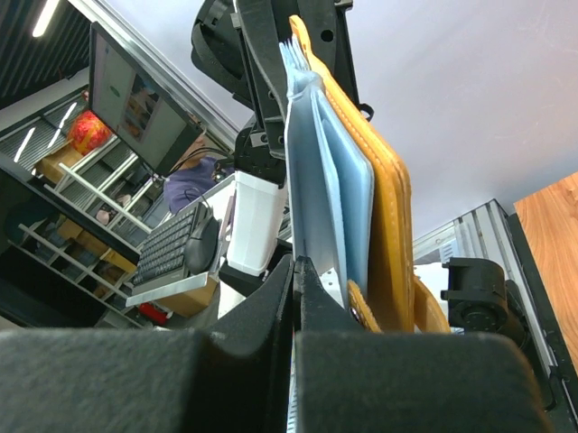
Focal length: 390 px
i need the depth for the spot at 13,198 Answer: 424.6 cm
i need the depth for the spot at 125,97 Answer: 66.5 cm
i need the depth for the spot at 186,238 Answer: 69.3 cm
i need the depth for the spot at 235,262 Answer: 52.2 cm
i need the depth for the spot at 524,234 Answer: 63.4 cm
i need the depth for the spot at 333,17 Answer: 22.7 cm
